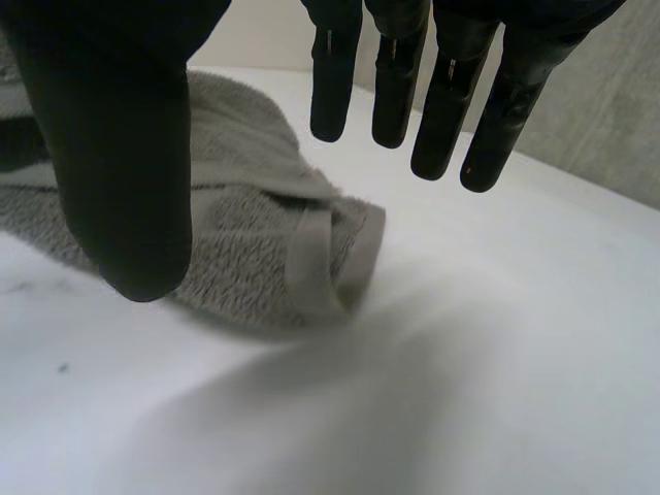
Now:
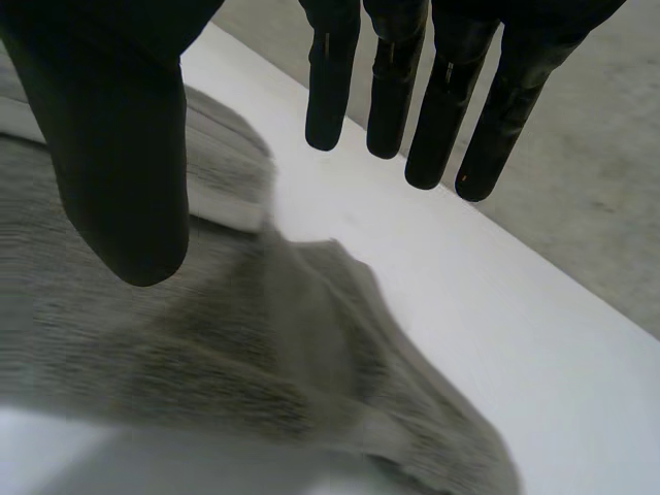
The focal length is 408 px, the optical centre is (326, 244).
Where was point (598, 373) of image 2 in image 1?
out of view
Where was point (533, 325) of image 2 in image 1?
out of view
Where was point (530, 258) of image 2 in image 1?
out of view
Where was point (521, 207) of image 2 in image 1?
out of view
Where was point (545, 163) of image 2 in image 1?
out of view
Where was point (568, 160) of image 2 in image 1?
out of view
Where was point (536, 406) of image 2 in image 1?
out of view
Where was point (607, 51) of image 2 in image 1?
out of view
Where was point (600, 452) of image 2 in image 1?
out of view
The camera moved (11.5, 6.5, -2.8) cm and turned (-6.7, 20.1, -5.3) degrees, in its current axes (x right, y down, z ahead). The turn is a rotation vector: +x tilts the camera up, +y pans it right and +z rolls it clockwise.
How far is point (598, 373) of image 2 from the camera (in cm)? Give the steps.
Same point in image 1: out of view, so can't triangulate
Depth ~ 43.3 cm
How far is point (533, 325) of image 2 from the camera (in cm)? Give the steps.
Same point in image 1: out of view, so can't triangulate
Depth ~ 43.9 cm
